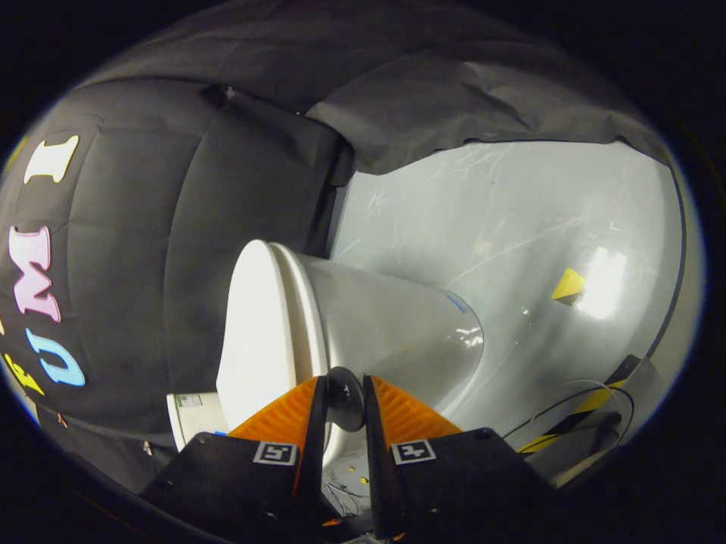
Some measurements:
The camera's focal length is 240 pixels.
1. Taking depth into account, what's the distance between the spot at (322, 100) and the spot at (460, 166)?
Somewhere around 48.4 centimeters.
2. How far does the spot at (395, 131) lie from the point of view of this shot?
It's about 57.6 centimeters away.
3. The spot at (395, 131) from the spot at (322, 194), distance?
The distance is about 43.0 centimeters.
4. The spot at (202, 164) from the spot at (173, 392), distance?
My estimate is 109.8 centimeters.
5. What's the z-distance of the spot at (460, 166) from the camera?
Roughly 45.5 centimeters from the viewpoint.
